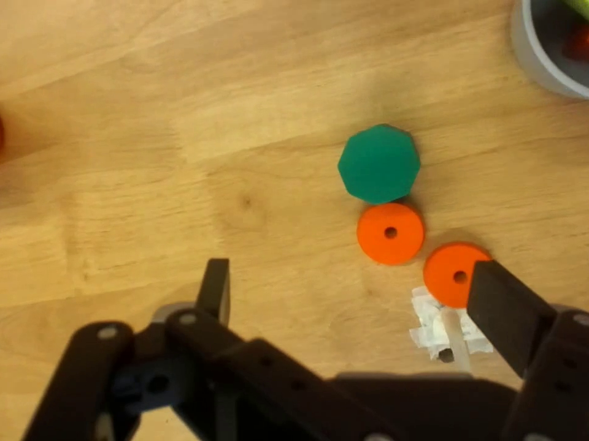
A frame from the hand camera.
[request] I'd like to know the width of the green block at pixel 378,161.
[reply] Maybe 0.037 metres.
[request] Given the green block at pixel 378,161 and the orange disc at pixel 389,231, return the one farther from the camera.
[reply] I think the orange disc.
